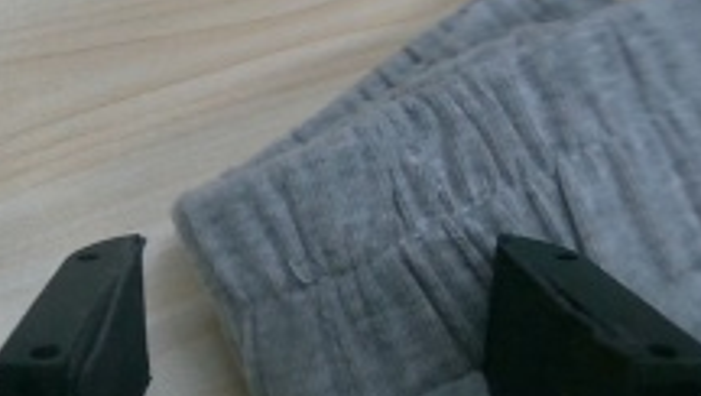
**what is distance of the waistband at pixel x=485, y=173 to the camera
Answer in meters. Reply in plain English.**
The camera sees the waistband at pixel x=485, y=173 at a depth of 0.129 meters.

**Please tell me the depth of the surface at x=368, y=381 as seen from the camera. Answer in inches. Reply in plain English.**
Looking through the camera, the surface at x=368, y=381 is about 4.3 inches away.

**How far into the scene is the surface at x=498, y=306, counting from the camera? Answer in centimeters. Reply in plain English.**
The range from the camera to the surface at x=498, y=306 is 10.4 centimeters.

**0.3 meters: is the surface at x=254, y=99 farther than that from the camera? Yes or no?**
No.

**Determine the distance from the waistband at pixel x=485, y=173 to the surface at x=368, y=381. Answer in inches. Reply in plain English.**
As the crow flies, the waistband at pixel x=485, y=173 to the surface at x=368, y=381 is 1.7 inches.

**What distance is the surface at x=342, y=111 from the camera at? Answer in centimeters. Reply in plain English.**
The distance between the lens and the surface at x=342, y=111 is 16.0 centimeters.

